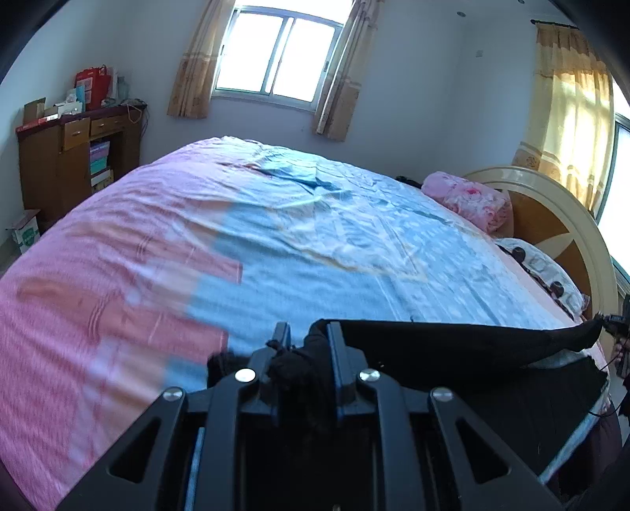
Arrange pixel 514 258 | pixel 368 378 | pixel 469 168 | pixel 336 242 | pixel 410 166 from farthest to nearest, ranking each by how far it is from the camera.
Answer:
pixel 410 166, pixel 469 168, pixel 514 258, pixel 336 242, pixel 368 378

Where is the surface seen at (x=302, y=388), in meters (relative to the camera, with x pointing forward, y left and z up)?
(0.086, 0.002, -0.046)

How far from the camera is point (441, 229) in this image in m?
0.744

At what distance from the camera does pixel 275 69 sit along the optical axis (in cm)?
159.4

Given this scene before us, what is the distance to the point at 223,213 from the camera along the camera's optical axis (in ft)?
1.223

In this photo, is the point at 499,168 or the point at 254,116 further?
the point at 254,116

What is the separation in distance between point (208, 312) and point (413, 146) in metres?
2.519

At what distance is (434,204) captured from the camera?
1124 mm

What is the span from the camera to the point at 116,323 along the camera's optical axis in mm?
164

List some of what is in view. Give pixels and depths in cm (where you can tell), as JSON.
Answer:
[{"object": "black pants", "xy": [453, 350]}, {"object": "pink folded blanket", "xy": [469, 198], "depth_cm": 112.3}, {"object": "round headboard", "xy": [559, 220]}, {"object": "bed", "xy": [276, 236], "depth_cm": 38.4}]

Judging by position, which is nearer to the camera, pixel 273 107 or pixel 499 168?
pixel 499 168

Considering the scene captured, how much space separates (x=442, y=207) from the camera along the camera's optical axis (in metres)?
1.145

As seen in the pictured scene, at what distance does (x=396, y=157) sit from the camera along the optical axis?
2.111m

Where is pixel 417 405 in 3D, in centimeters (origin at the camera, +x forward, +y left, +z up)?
(6.3, -3.6, -4.4)

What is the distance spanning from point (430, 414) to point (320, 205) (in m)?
0.533

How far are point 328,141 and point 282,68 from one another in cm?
85.2

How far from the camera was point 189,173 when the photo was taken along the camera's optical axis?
1.474 ft

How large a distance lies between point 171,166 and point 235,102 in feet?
5.689
